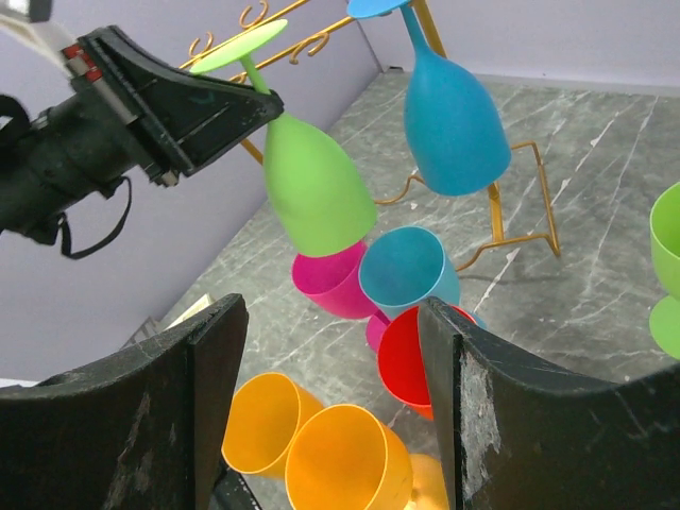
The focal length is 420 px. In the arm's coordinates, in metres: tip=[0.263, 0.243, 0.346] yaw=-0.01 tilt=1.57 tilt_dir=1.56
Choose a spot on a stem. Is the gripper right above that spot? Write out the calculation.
Stem: pixel (256, 79)
Where the gripper would land: (523, 475)
Offset right in the picture: about -0.065 m
Offset up in the picture: about 0.195 m
Picture right, in the arm's axes = (cos(yaw), sin(yaw)) = (cos(-0.01), sin(-0.01)) = (1.000, -0.010)
Picture up, in the arm's axes = (-sin(yaw), cos(yaw)) = (0.010, 1.000)
Move = offset right * picture right + offset up * picture up = -0.065 * (1.000, -0.010) + 0.195 * (0.010, 1.000) = (-0.063, 0.196) m
Target = tip + move = (0.263, 0.243) + (-0.063, 0.196) = (0.200, 0.439) m
Length of the move = sqrt((-0.063)^2 + 0.196^2) = 0.206 m
Lined up (within 0.02 m)? 0.206 >= 0.02, so no
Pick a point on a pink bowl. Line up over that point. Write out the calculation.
Pink bowl: pixel (326, 278)
Where the gripper would land: (523, 475)
Offset right in the picture: about -0.142 m
Offset up in the picture: about 0.191 m
Picture right, in the arm's axes = (cos(yaw), sin(yaw)) = (cos(-0.01), sin(-0.01)) = (1.000, -0.010)
Picture up, in the arm's axes = (-sin(yaw), cos(yaw)) = (0.010, 1.000)
Move = offset right * picture right + offset up * picture up = -0.142 * (1.000, -0.010) + 0.191 * (0.010, 1.000) = (-0.140, 0.192) m
Target = tip + move = (0.263, 0.243) + (-0.140, 0.192) = (0.123, 0.435) m
Length of the move = sqrt((-0.140)^2 + 0.192^2) = 0.238 m
Lined up before the move (within 0.02 m)? 0.238 >= 0.02, so no
